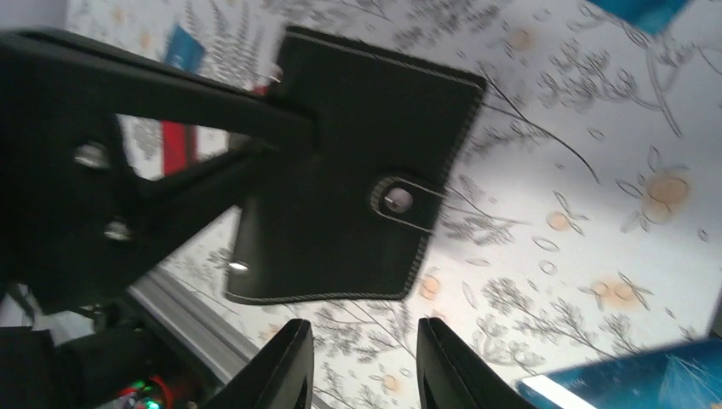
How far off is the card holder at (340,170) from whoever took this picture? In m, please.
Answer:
0.137 metres
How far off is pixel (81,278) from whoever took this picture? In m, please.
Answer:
0.095 metres
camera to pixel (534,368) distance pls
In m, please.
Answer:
0.179 metres
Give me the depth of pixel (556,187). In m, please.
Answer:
0.170 metres
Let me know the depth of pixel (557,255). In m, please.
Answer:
0.172 metres
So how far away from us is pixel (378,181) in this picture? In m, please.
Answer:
0.143 metres
